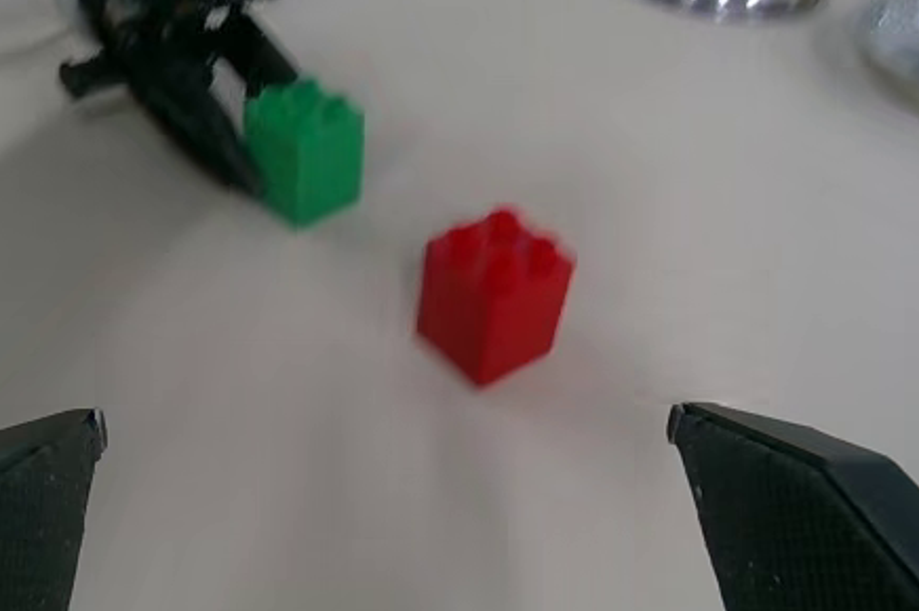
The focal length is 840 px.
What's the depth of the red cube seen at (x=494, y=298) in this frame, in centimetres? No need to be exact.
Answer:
Around 23 cm.
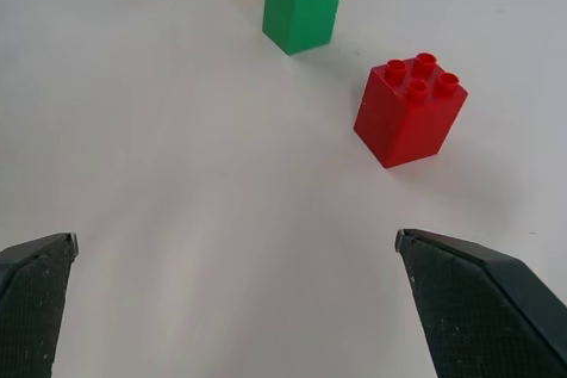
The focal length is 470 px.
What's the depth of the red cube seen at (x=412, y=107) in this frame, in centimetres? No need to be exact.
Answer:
Around 20 cm.
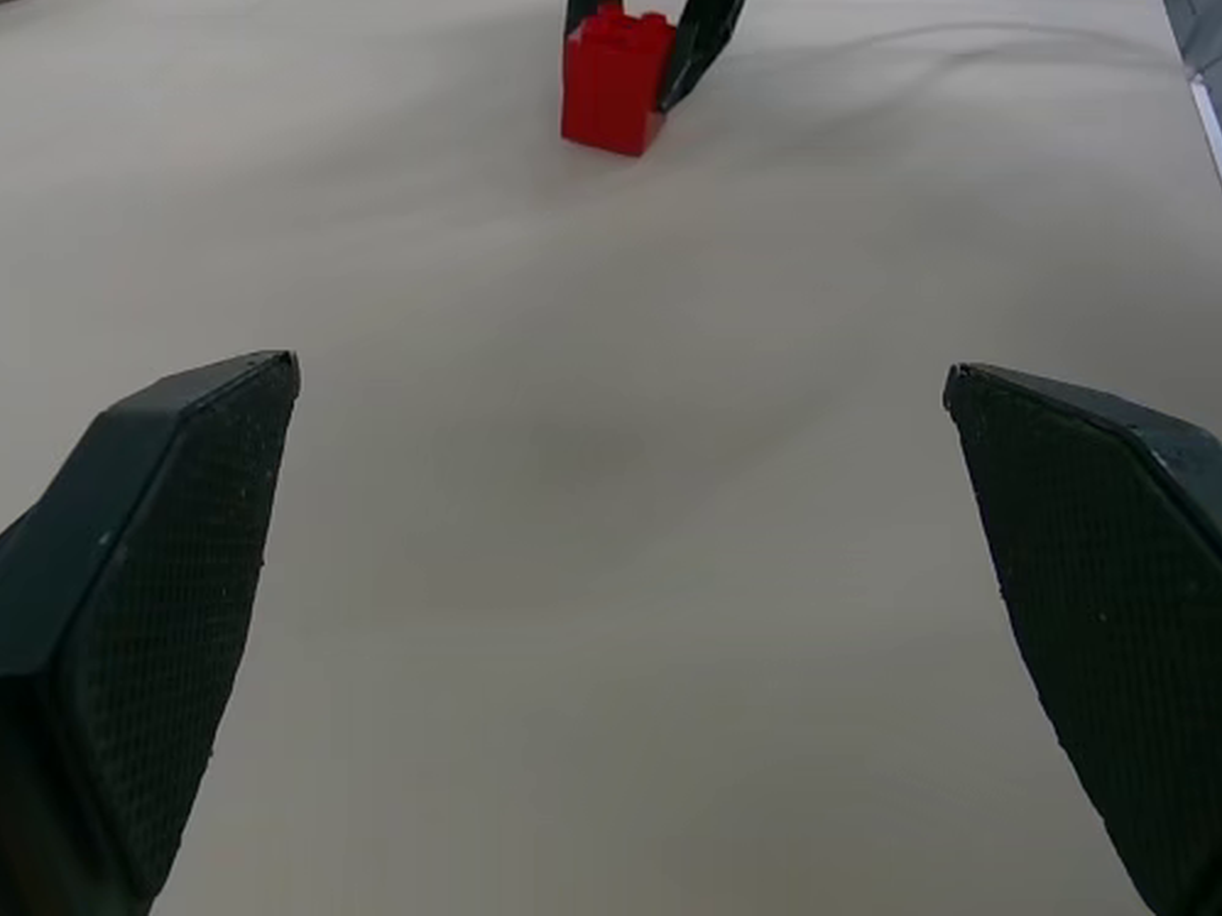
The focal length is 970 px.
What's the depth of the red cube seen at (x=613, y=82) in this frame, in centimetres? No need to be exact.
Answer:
Around 34 cm.
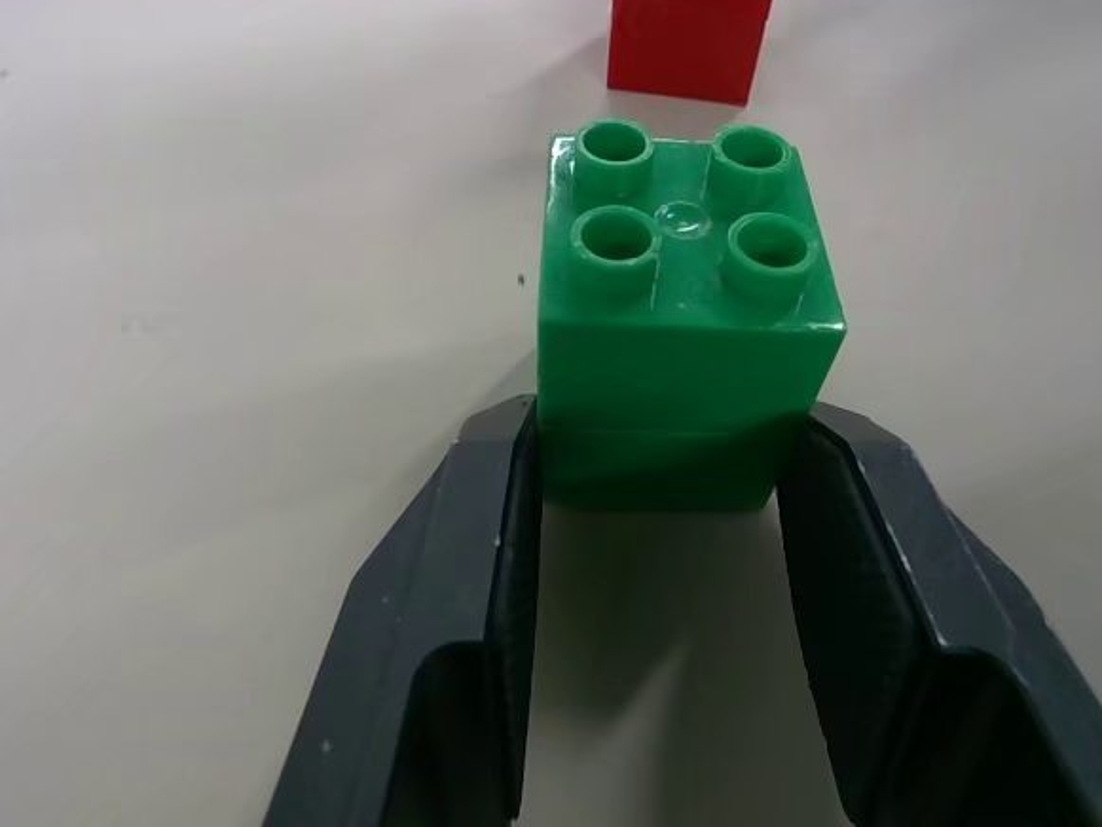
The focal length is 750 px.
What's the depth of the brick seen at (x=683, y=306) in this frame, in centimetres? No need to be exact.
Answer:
Around 8 cm.
